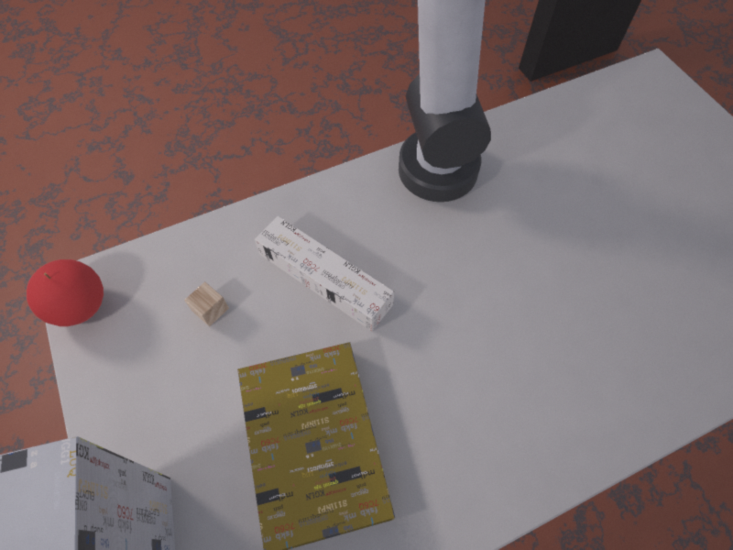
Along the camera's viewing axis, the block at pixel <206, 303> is 0.641 m out.
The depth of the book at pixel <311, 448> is 0.560 m.
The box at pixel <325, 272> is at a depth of 0.654 m.
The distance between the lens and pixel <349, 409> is 0.580 m.
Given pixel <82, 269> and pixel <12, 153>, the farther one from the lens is pixel <12, 153>.
